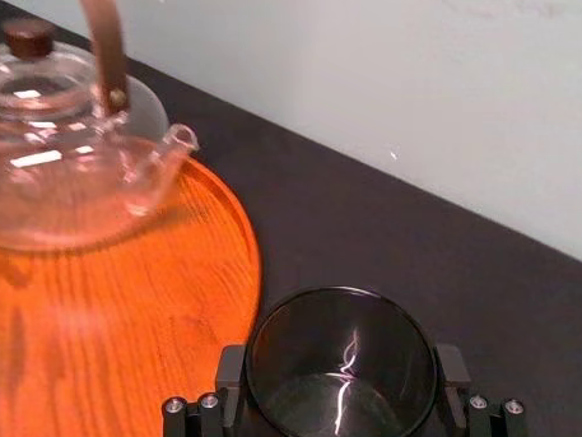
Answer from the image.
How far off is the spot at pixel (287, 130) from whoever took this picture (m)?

About 0.471 m.

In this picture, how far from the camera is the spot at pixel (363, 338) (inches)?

Maybe 7.8 in.

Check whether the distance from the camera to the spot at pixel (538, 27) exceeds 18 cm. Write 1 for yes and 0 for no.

1

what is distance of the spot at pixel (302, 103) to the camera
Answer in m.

Close to 0.464 m.

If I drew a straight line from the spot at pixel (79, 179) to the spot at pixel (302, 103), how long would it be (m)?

I get 0.232 m.

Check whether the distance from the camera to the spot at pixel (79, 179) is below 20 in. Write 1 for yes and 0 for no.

1

